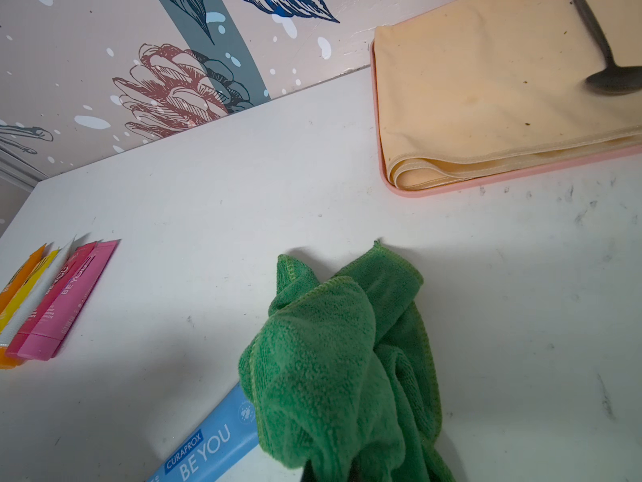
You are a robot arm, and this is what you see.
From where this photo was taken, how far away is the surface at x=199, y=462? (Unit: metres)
Close to 0.195 m.

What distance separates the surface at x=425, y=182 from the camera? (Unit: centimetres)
Somewhere near 23.7 cm.

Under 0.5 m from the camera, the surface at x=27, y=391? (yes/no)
Yes

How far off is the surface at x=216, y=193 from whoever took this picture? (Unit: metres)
Its depth is about 0.360 m.

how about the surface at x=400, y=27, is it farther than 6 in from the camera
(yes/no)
Yes

